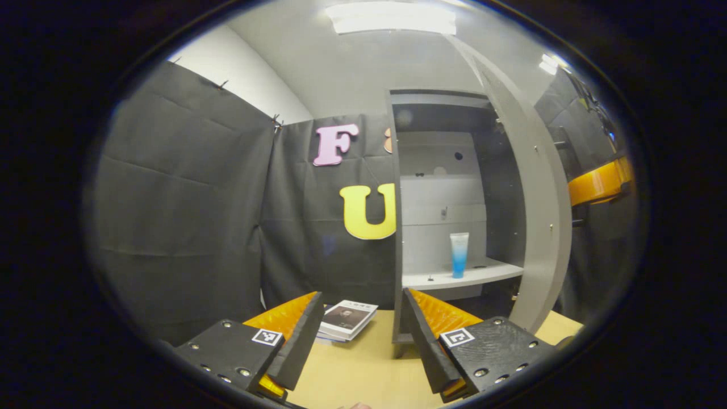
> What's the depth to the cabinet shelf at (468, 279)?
380 mm
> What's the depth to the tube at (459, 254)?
429 mm
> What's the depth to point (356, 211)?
1014 mm
